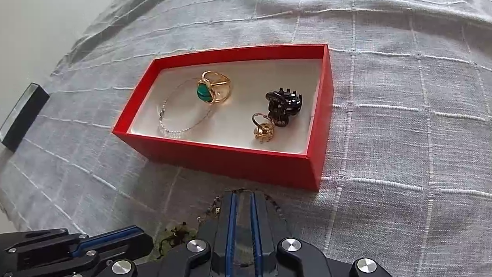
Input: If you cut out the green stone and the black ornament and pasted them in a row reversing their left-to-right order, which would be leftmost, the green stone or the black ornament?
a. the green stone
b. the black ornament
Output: b. the black ornament
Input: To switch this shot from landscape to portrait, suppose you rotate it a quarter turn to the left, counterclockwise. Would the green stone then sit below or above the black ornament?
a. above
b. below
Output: b. below
